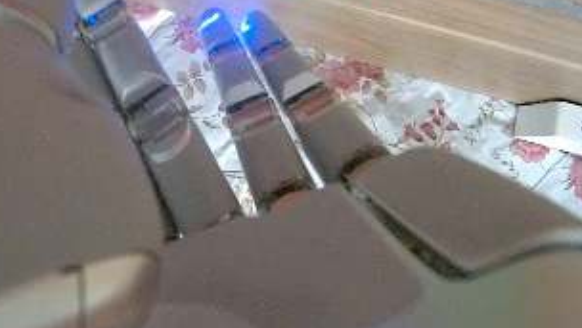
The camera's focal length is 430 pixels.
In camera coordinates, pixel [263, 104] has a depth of 13.6cm.
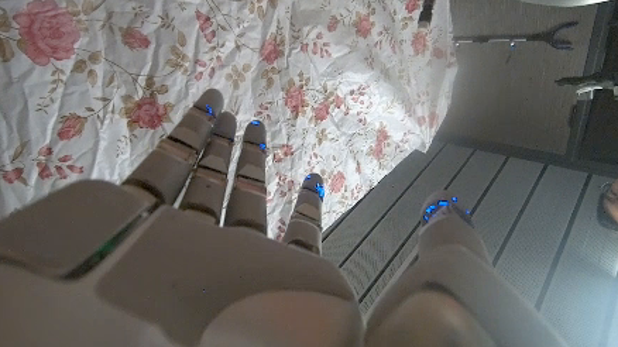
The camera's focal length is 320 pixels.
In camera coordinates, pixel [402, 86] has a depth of 102.5cm.
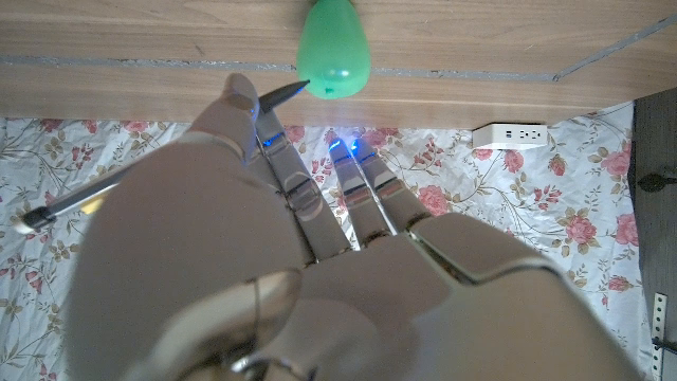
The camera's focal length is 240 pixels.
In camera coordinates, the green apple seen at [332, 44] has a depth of 19.5cm.
